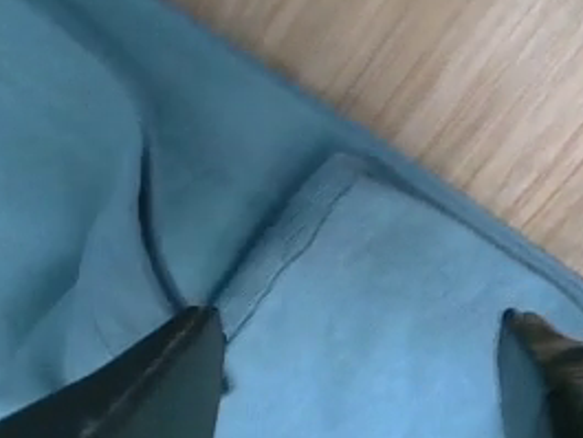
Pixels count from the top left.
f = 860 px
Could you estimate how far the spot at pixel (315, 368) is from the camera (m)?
About 0.202 m.
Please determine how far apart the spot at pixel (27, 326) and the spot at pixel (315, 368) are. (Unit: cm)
About 6.5 cm.
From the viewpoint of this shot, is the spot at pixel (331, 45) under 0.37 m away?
Yes.
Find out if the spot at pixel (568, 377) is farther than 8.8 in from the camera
No.
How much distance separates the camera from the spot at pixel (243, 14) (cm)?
About 15.5 cm.
